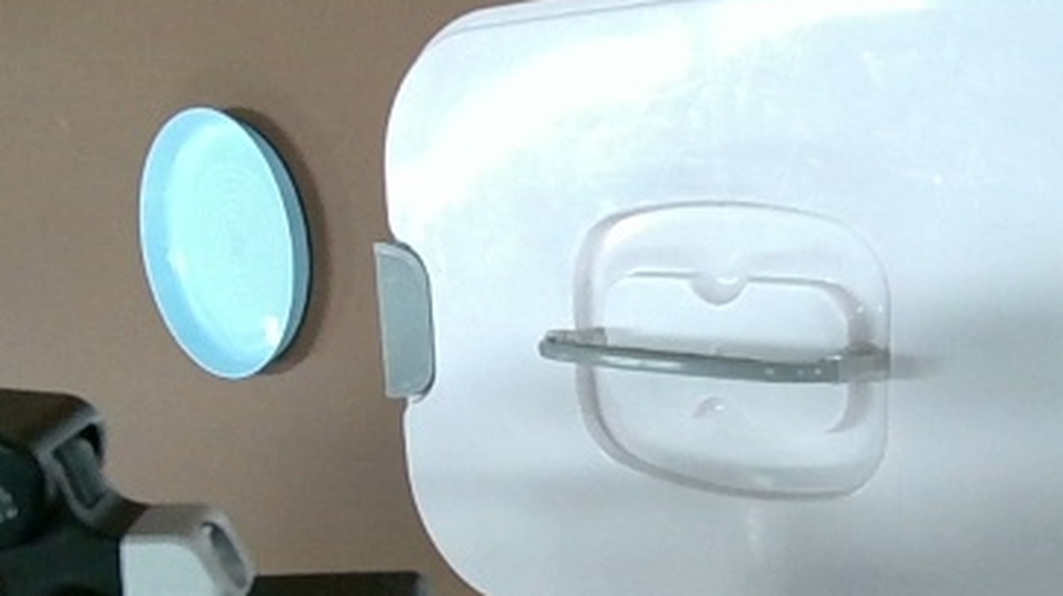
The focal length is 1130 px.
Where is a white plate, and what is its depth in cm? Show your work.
Position in the image: (223, 214)
Edge pixels: (224, 115), (224, 375)
Size in pixels = 375 - 115 = 260 px
True size ≈ 18.3 cm
Depth = focal length × true size / size in pixels = 1130 × 18.3 / 260 = 79.5 cm
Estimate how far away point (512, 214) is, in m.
0.422
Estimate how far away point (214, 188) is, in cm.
77.6
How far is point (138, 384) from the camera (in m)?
0.906
